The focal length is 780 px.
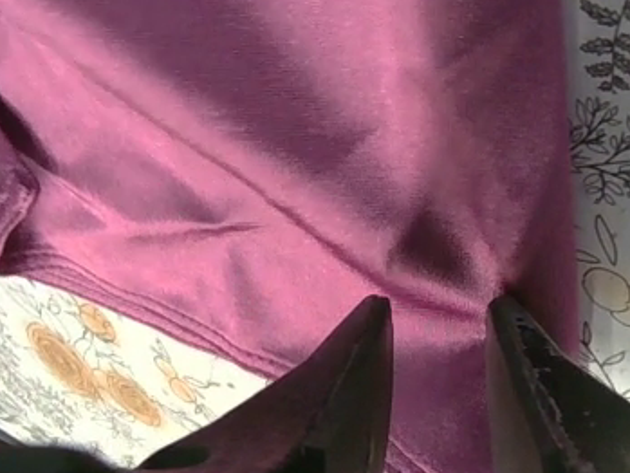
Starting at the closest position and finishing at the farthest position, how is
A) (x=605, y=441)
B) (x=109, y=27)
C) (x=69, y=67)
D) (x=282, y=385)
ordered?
(x=605, y=441) → (x=282, y=385) → (x=109, y=27) → (x=69, y=67)

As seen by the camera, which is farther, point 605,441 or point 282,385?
point 282,385

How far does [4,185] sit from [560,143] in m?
0.165

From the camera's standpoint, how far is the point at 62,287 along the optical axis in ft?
0.872

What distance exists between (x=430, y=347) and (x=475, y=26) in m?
0.073

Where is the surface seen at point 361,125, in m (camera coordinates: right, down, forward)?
(0.009, -0.020, 0.141)

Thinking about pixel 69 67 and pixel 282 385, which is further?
pixel 69 67

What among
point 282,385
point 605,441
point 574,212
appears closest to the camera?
point 605,441

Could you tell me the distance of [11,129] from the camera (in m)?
0.224

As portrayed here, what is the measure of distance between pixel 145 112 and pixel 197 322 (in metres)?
0.066

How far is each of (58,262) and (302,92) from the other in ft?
0.437

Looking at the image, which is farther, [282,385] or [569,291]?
[569,291]

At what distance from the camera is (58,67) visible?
0.641ft

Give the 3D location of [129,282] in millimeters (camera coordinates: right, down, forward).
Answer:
(-51, 13, 233)

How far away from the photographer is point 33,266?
0.856 ft

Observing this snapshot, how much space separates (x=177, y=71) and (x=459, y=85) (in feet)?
0.226

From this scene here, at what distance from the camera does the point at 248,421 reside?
0.090m

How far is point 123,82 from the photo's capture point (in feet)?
0.583

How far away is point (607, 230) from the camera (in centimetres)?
12.2

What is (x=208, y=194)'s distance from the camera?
7.32 inches

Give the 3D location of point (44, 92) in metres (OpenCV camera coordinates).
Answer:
(-0.066, -0.036, 0.206)

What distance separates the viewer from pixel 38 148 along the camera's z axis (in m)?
0.221
